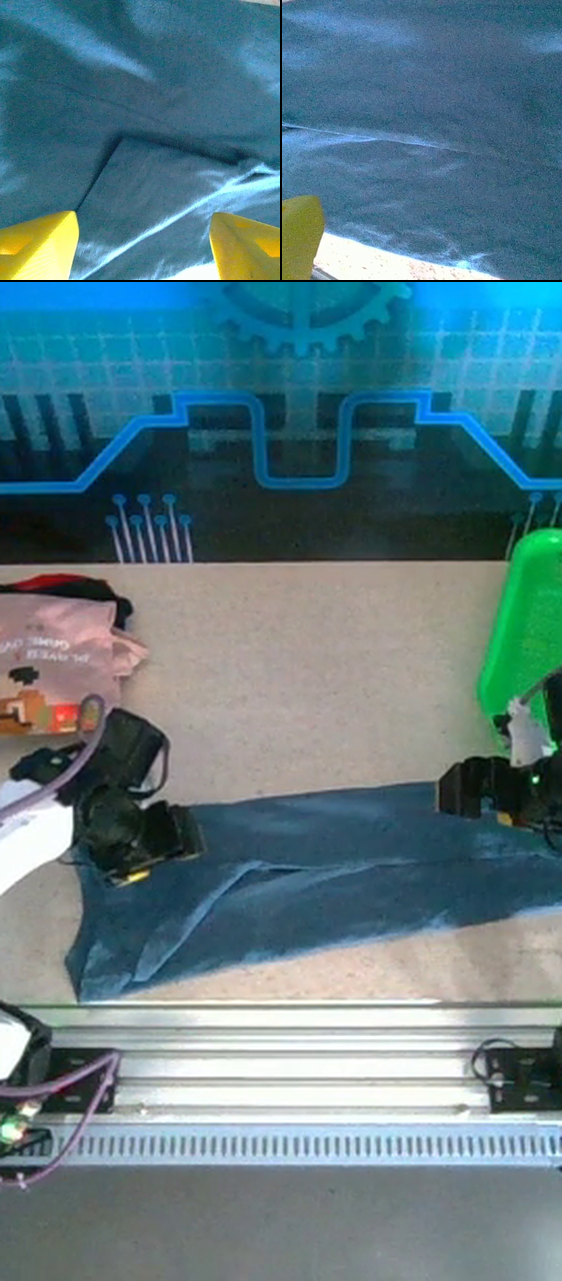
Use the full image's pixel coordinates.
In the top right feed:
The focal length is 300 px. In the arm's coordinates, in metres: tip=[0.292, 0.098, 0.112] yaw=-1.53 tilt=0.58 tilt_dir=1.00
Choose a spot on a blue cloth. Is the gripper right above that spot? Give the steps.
Blue cloth: at (455, 87)
Going straight down, the gripper lands at: (530, 135)
Gap right in the picture ≈ -0.050 m
Gap up in the picture ≈ 0.026 m
Picture right, in the arm's axes = (cos(yaw), sin(yaw)) = (cos(-1.53), sin(-1.53)) = (0.041, -0.999)
Picture up, in the arm's axes = (-sin(yaw), cos(yaw)) = (0.999, 0.041)
Move = gap right * picture right + gap up * picture up = -0.050 * (0.041, -0.999) + 0.026 * (0.999, 0.041) = (0.024, 0.051) m
Target = tip + move = (0.292, 0.098) + (0.024, 0.051) = (0.316, 0.149) m
Distance to move = sqrt(0.024^2 + 0.051^2) = 0.056 m
Lined up (within 0.02 m)? 0.056 >= 0.02, so no
